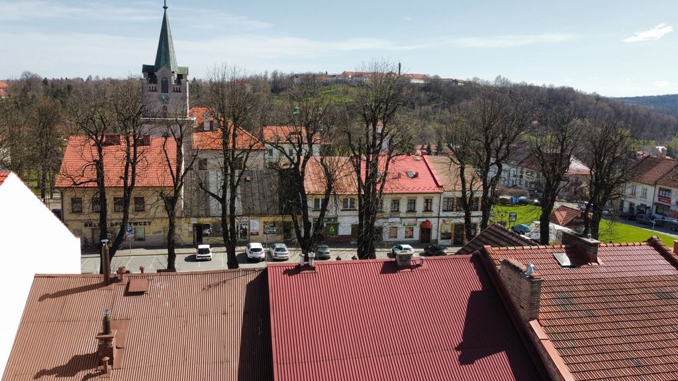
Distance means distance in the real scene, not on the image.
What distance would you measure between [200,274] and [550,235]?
3625 cm

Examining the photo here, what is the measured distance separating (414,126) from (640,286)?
990 inches

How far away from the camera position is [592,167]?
36406 millimetres

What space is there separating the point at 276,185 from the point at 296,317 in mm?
29008

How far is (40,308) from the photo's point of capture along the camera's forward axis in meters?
14.2

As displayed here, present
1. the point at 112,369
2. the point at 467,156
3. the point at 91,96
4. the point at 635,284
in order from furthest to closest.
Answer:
the point at 91,96, the point at 467,156, the point at 635,284, the point at 112,369

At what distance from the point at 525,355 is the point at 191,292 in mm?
9688

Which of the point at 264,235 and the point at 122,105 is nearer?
the point at 122,105

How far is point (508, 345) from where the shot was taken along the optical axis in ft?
44.9

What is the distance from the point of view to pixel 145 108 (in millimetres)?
39062

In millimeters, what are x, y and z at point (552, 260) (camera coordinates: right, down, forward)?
(6990, 2287, 16406)

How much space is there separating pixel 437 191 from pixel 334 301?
29190 mm

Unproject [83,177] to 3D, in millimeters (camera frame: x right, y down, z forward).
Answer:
(-18414, -931, 36156)

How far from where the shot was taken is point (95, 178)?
34.5 metres

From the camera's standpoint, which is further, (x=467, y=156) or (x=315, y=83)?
(x=467, y=156)

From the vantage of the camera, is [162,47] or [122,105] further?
[162,47]

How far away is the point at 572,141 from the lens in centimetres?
3750

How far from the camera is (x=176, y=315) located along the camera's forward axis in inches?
564

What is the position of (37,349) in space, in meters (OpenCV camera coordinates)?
(-7.85, 4.15, 13.05)

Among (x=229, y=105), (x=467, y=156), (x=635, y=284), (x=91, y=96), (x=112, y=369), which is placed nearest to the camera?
(x=112, y=369)

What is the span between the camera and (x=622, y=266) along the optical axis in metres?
16.7

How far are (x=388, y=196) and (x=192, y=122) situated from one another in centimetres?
1668

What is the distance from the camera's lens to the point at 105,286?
49.3 feet
